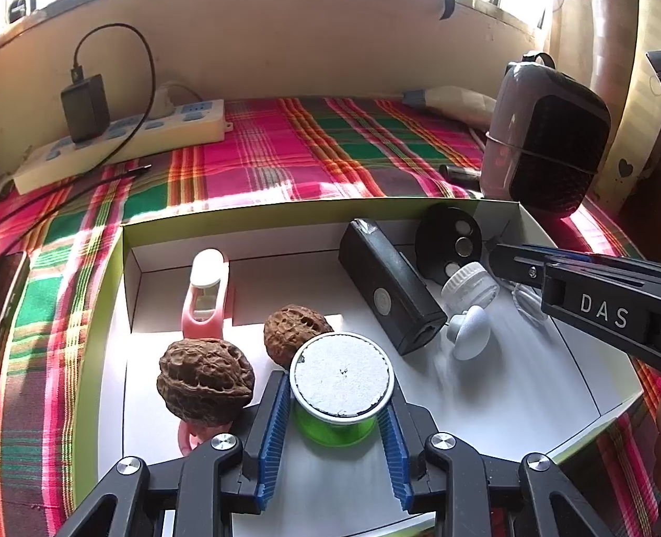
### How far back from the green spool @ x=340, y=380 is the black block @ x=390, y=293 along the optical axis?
Close to 4.4 cm.

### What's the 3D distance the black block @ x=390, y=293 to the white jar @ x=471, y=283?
Straight line: 4.2 cm.

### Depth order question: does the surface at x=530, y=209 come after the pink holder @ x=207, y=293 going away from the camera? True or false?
True.

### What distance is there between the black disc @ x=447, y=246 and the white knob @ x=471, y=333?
Just about 5.4 cm.

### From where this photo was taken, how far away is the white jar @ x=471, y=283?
Close to 14.5 cm.

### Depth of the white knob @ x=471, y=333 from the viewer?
Looks like 13.0 cm.

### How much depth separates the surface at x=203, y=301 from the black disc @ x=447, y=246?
Roughly 3.8 cm farther from the camera.

